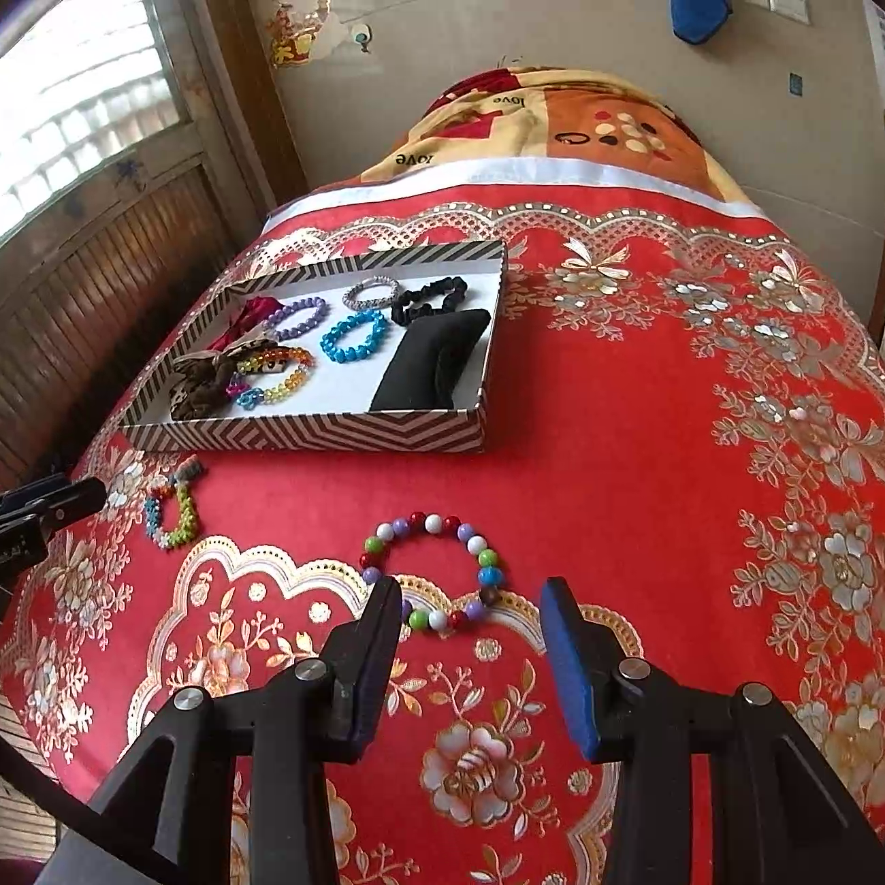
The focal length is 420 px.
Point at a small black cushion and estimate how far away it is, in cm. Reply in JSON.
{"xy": [427, 363], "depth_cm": 24.7}
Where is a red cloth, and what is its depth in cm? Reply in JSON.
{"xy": [704, 446], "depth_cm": 22.4}
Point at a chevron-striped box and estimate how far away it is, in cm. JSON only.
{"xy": [318, 416], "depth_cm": 23.2}
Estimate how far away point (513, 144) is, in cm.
40.8
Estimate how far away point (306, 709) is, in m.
0.064
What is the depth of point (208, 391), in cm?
29.9
